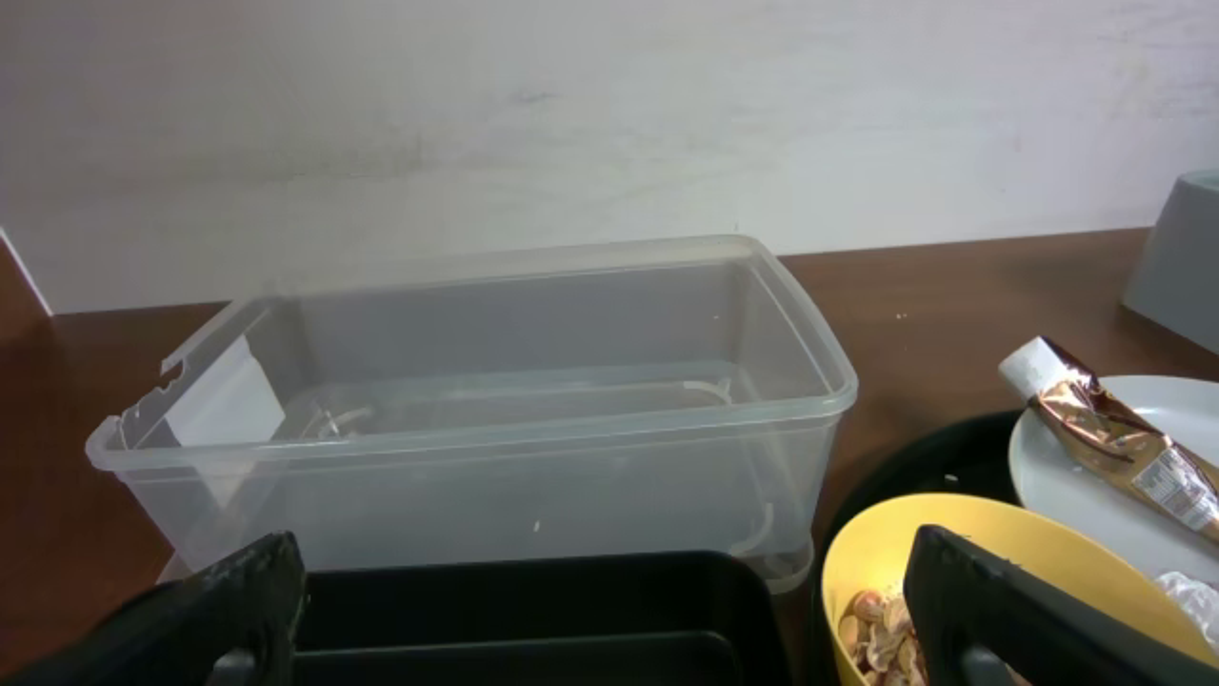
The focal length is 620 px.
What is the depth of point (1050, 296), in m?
0.518
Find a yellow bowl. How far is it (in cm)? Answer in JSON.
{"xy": [1052, 549], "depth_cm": 24.0}
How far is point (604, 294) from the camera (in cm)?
40.1
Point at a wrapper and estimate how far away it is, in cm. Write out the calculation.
Location: (1117, 437)
Edges: (1096, 471), (1140, 416)
Size in the image = sqrt((1140 - 1096)^2 + (471 - 416)^2) = 70 px
Actual size: about 3.2 cm
Depth = focal length * actual size / size in the image = 620 * 3.2 / 70 = 28.3 cm
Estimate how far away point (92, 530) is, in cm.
34.2
